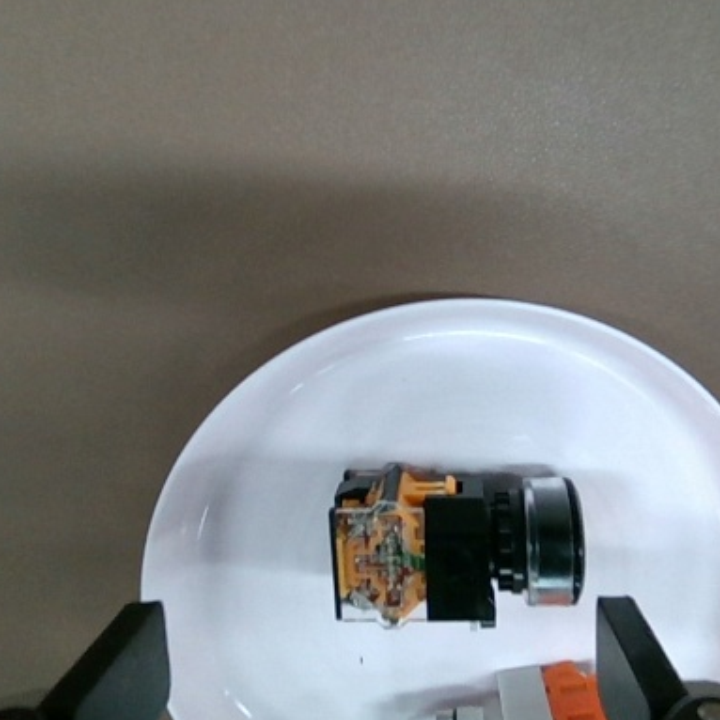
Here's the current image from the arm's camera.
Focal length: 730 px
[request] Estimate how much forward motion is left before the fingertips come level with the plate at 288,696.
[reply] 59mm
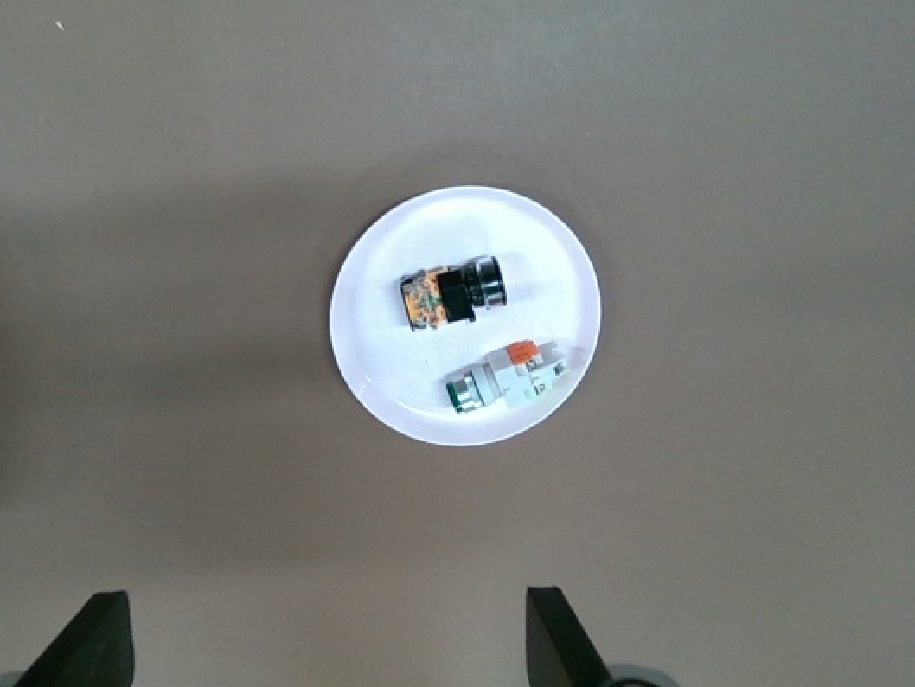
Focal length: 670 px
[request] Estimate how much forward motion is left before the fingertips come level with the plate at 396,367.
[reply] 325mm
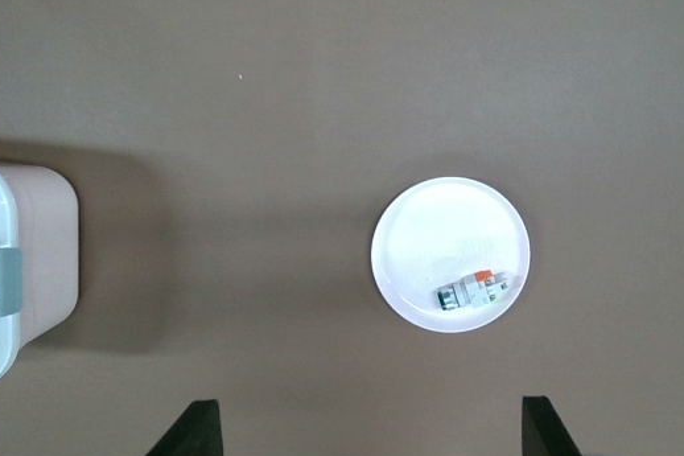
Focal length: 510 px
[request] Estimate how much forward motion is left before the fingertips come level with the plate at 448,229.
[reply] 444mm
